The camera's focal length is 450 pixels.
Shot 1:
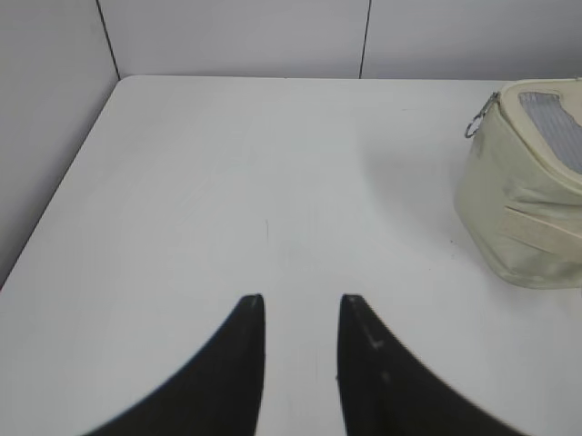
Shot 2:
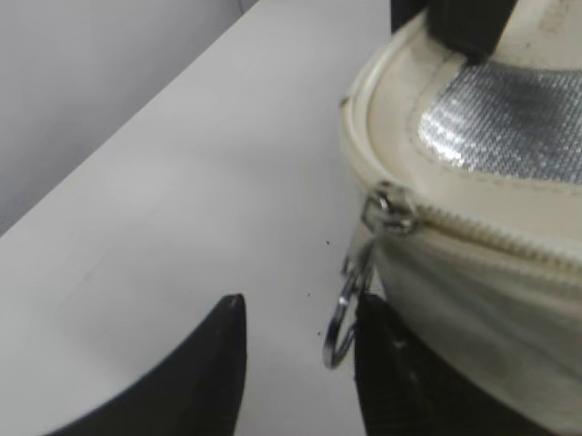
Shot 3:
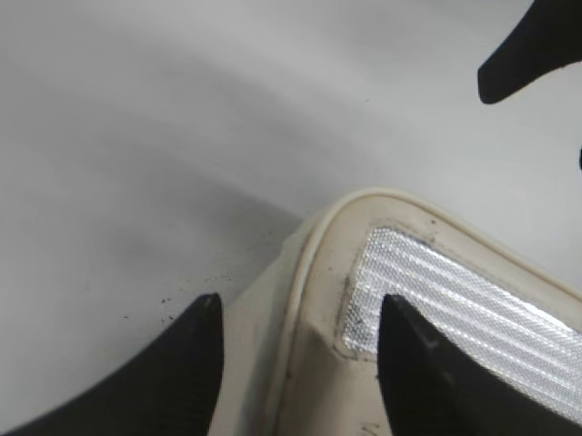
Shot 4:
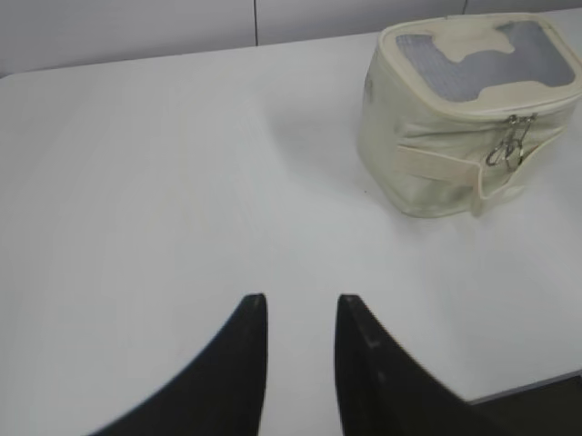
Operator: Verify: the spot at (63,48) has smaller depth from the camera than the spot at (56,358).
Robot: no
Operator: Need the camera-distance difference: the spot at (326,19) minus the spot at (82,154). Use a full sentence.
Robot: The range offset of the spot at (326,19) beyond the spot at (82,154) is 0.223 m.
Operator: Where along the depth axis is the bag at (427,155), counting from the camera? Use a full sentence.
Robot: The camera sees the bag at (427,155) at a depth of 0.395 m.
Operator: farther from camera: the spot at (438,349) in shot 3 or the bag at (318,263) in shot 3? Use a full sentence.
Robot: Of the spot at (438,349) in shot 3 and the bag at (318,263) in shot 3, the one with the larger depth is the bag at (318,263) in shot 3.
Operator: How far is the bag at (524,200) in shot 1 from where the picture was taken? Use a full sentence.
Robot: The bag at (524,200) in shot 1 appears at a camera distance of 0.365 m.
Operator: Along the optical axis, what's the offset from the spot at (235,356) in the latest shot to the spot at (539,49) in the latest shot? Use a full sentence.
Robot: The offset in depth of the spot at (539,49) in the latest shot relative to the spot at (235,356) in the latest shot is 0.343 m.
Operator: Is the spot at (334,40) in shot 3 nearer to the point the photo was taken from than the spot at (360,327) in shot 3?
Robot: no
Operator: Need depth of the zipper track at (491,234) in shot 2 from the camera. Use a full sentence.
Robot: The estimated depth of the zipper track at (491,234) in shot 2 from the camera is 0.077 m.
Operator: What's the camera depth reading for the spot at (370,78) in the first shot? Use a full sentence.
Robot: Looking through the camera, the spot at (370,78) in the first shot is about 0.763 m away.
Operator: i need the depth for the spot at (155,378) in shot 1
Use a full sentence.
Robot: The depth at the spot at (155,378) in shot 1 is 0.361 m.
